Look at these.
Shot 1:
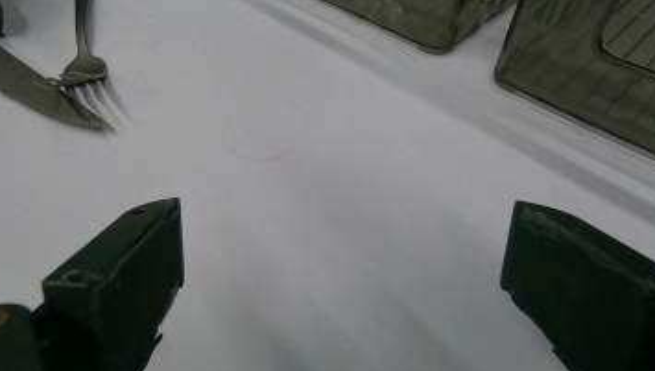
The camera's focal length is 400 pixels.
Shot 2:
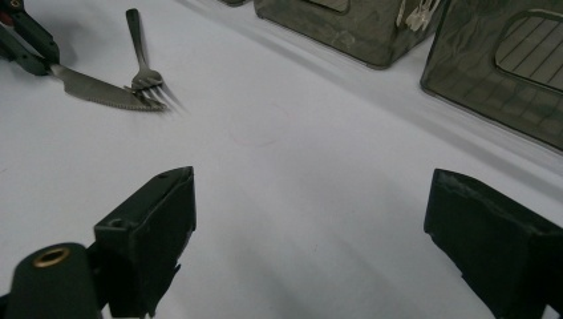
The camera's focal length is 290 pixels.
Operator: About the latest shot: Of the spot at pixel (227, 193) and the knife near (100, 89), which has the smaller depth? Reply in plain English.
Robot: Between the spot at pixel (227, 193) and the knife near (100, 89), the lens is nearest to the spot at pixel (227, 193).
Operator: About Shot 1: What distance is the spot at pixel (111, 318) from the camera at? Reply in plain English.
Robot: Seen from the camera, the spot at pixel (111, 318) lies at a depth of 0.060 metres.
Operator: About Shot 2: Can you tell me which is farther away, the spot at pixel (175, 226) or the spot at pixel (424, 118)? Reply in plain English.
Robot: Comparing how far the spot at pixel (175, 226) and the spot at pixel (424, 118) are from the camera, the farther is the spot at pixel (424, 118).
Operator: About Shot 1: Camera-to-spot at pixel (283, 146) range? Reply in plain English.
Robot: The distance from the camera to the spot at pixel (283, 146) is 0.173 metres.
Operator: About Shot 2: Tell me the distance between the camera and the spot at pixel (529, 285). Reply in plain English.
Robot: By my estimate, the spot at pixel (529, 285) is 0.062 metres from the camera.
